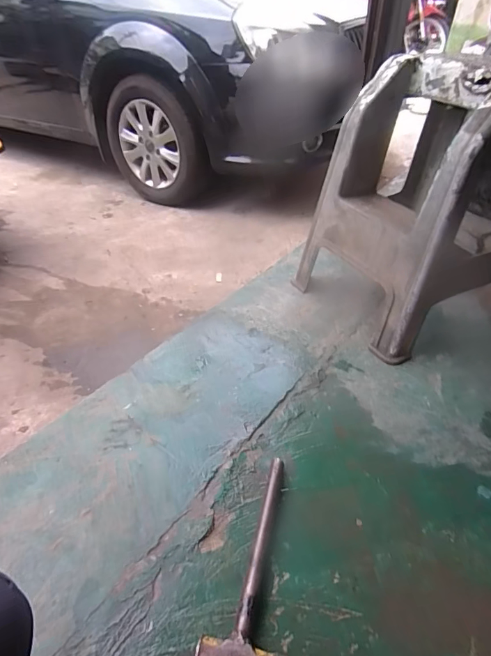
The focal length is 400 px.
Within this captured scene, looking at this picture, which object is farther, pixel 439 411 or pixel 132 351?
pixel 132 351

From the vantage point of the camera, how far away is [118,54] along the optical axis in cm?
187.8

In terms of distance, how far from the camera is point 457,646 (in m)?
0.557

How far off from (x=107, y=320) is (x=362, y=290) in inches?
32.49

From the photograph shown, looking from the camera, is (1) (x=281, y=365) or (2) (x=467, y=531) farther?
(1) (x=281, y=365)

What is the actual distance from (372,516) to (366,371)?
0.378 metres

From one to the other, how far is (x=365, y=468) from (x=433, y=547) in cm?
17.6

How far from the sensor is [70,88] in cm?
238.7

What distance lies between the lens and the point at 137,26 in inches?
66.96

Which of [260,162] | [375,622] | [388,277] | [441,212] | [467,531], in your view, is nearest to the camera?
[375,622]

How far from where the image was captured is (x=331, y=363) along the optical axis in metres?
1.002

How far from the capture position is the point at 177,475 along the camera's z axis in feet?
2.508

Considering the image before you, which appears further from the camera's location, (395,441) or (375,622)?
(395,441)

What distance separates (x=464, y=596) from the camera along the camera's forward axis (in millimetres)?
608

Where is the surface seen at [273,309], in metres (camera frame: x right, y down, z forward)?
(0.083, -0.048, 1.180)

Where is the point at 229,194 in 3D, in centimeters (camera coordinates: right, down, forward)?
(-7.6, -62.9, 195.8)

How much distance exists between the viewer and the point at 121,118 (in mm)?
1919

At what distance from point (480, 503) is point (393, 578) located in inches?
8.98

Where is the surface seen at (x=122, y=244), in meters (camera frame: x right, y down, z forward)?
(-0.525, -0.349, 1.722)

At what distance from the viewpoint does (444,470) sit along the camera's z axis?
77.7cm

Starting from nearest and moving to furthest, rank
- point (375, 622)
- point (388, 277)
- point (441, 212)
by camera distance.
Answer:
point (375, 622)
point (441, 212)
point (388, 277)

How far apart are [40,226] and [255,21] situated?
4.044 ft

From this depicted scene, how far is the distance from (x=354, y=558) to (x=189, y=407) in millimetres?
445
